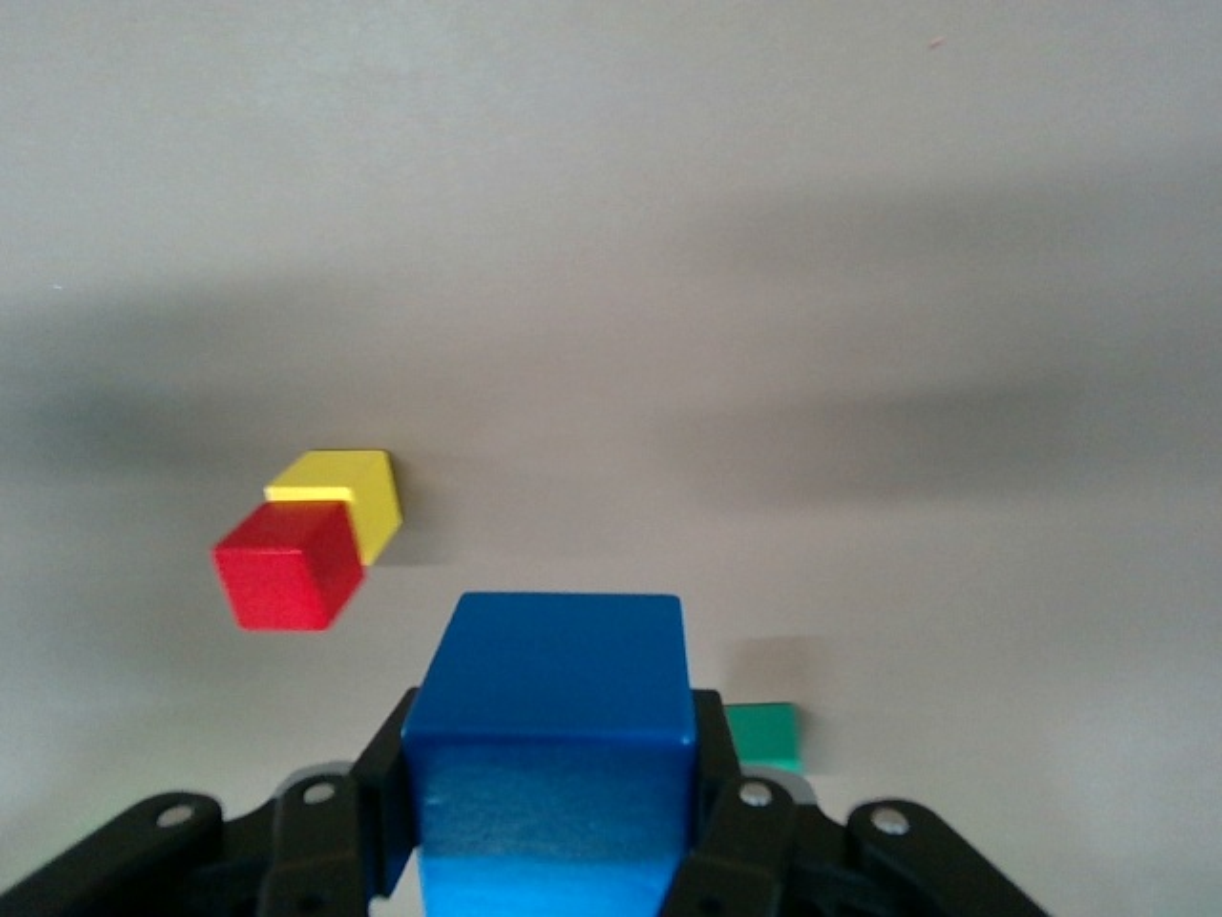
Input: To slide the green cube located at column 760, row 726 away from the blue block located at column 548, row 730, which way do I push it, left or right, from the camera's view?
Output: Right.
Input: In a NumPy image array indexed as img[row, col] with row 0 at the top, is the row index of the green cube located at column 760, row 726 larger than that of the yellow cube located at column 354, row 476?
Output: Yes.
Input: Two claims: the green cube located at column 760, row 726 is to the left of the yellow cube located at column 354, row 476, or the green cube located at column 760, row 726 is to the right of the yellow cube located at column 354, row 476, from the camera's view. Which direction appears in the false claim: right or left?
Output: Left.
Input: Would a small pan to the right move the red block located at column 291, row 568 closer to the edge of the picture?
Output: Yes.
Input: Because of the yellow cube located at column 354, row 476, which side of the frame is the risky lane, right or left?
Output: Left.
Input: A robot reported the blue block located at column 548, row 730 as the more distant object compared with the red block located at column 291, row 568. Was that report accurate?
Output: No.
